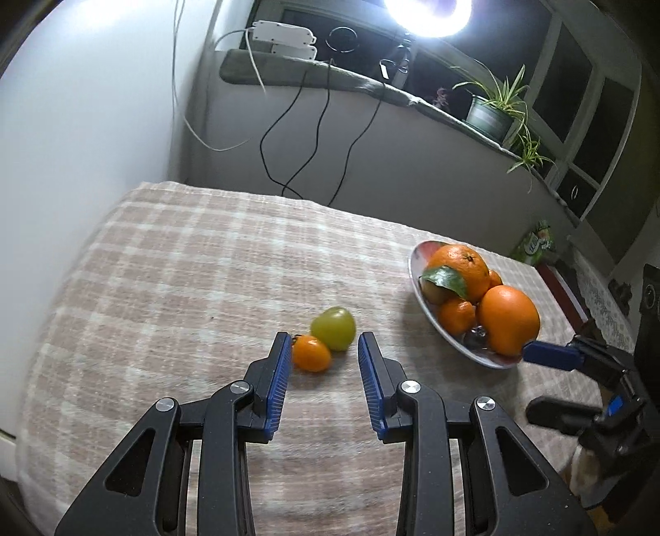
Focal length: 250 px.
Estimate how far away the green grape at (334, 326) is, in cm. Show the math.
Physical span ≈ 3.1 cm
Edge pixels: (319, 315), (352, 340)
Span in pixels = √((352 − 319)² + (340 − 315)²) = 41 px
Depth = focal length × physical span / span in pixels = 250 × 3.1 / 41 = 18.9 cm
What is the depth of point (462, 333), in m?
0.209
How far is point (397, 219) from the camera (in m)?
0.695
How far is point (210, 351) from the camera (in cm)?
15.7
